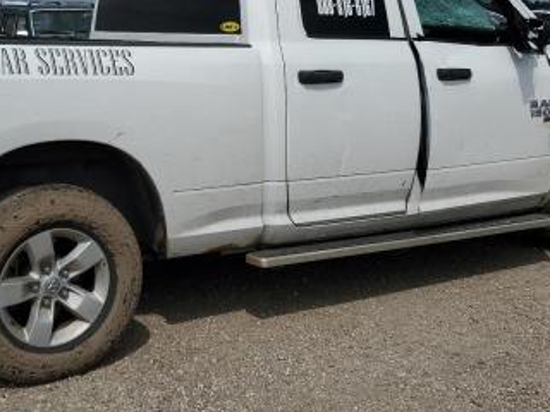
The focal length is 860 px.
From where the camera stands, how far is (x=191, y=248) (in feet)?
13.3

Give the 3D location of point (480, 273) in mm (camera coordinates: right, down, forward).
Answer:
(1234, 407, 5428)

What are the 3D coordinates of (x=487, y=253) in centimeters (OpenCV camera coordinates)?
(138, 30, 586)

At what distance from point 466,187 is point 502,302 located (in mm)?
655

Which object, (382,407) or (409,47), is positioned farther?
(409,47)

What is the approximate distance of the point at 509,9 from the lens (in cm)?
506

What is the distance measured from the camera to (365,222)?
451 cm

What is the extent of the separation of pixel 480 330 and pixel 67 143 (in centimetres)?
228

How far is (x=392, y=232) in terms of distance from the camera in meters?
4.73

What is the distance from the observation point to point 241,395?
367 centimetres

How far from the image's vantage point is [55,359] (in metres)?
3.62

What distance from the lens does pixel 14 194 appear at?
3.46 meters

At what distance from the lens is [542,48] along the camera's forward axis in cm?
515

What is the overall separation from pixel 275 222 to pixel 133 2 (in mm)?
1708

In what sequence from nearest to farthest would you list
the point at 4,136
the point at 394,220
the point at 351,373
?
the point at 4,136 < the point at 351,373 < the point at 394,220

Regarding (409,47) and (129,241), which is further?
(409,47)

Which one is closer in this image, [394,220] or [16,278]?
[16,278]

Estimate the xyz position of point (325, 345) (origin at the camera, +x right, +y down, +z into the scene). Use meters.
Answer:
(0.24, 0.67, 4.23)

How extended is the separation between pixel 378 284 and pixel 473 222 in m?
0.65

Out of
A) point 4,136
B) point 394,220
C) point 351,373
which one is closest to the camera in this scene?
point 4,136

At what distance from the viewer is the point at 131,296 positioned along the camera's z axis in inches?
150

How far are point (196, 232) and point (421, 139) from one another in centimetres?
135

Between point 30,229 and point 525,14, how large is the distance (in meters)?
3.22
